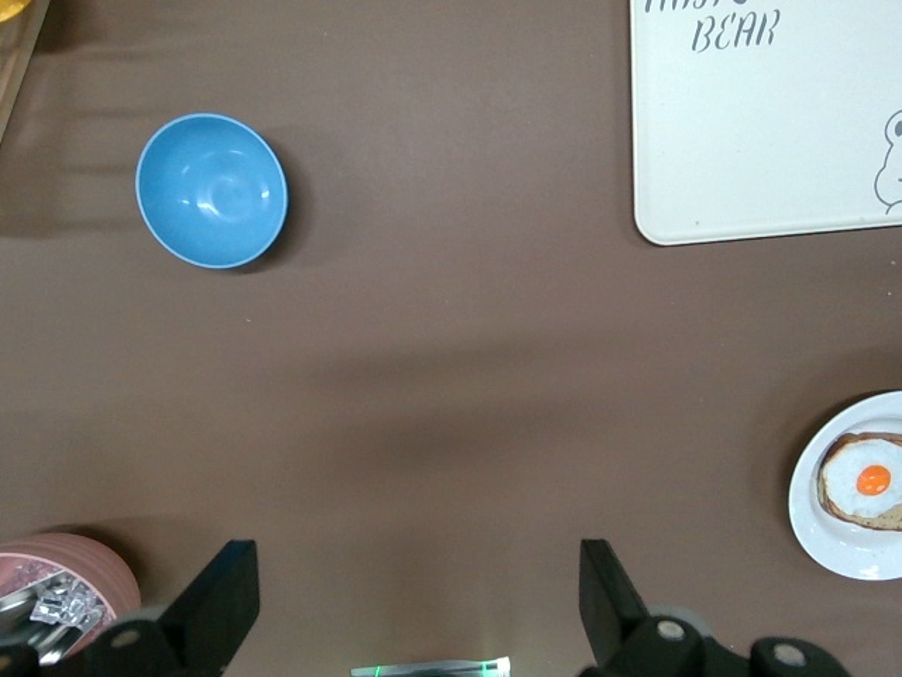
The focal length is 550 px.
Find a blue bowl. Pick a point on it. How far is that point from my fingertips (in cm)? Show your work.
Where the fingertips would meet: at (421, 551), depth ~ 16.4 cm
Blue bowl: at (212, 189), depth ~ 52.2 cm
Forward = object depth - fingertip depth = 52.2 - 16.4 = 35.8 cm
Right of the fingertips ~ -22.4 cm
Down from the fingertips ~ -21.1 cm
Straight-line distance = sqrt(forward**2 + right**2 + down**2) = sqrt(35.8**2 + (-22.4)**2 + (-21.1)**2) = 47.2 cm
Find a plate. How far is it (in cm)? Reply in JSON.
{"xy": [853, 550], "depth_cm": 60.6}
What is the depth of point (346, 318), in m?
0.564
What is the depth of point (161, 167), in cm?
48.9
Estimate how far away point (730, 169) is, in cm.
53.9
